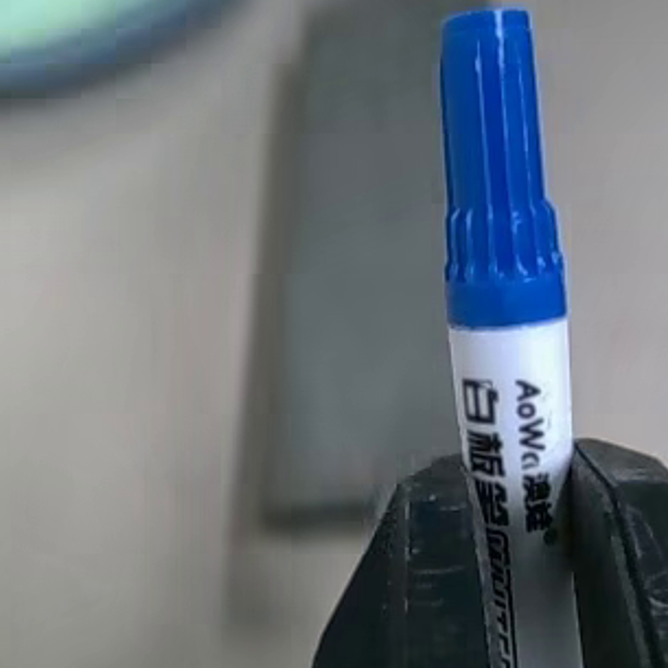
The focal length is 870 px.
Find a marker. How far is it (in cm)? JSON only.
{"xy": [507, 292], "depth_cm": 9.0}
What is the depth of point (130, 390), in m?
0.22
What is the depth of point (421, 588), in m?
0.07
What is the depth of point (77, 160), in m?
0.26
